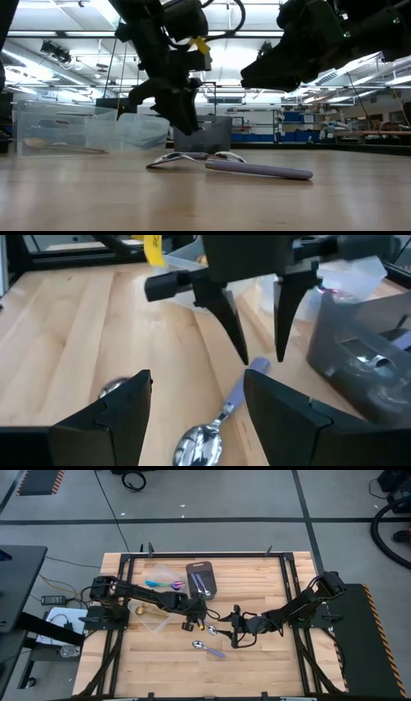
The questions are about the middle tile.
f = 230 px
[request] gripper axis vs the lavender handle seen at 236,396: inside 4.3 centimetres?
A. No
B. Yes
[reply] A
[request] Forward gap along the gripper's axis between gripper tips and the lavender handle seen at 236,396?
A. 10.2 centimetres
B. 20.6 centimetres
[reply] A
